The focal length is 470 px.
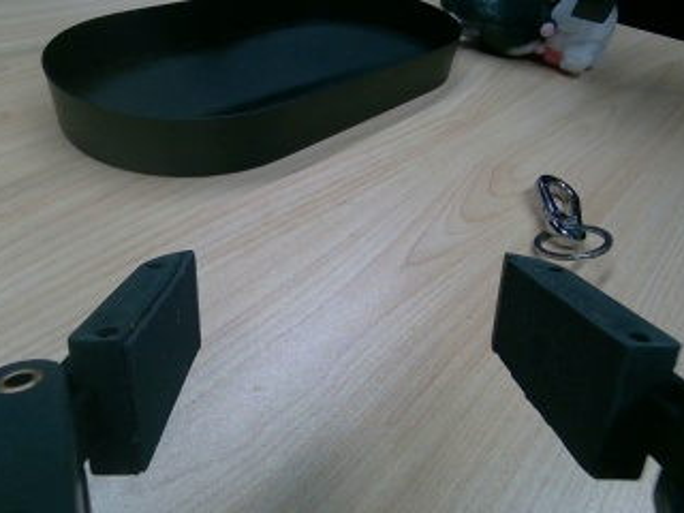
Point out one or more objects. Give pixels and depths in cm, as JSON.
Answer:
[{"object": "tray", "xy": [246, 161], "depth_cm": 22.7}, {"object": "clip", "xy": [565, 214], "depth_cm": 22.6}]

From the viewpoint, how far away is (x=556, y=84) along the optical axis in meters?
0.361

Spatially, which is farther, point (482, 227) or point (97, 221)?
point (482, 227)

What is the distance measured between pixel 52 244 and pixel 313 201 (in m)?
0.112

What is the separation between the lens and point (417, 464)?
0.136 meters

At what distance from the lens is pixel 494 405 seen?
0.154 meters

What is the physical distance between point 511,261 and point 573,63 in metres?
0.345

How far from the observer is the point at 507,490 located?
5.30 inches

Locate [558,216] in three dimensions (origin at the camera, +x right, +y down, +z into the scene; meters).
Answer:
(0.099, -0.018, 0.221)

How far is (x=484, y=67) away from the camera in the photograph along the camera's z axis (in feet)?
1.218

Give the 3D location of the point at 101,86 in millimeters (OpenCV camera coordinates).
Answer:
(-145, -103, 268)

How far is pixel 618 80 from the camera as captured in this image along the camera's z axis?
38.2 centimetres

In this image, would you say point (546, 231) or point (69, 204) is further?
point (546, 231)

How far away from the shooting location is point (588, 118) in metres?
0.323

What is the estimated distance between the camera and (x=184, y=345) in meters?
0.089

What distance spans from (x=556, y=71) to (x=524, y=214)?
0.689ft

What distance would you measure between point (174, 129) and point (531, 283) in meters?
0.170

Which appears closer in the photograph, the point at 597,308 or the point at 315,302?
the point at 597,308
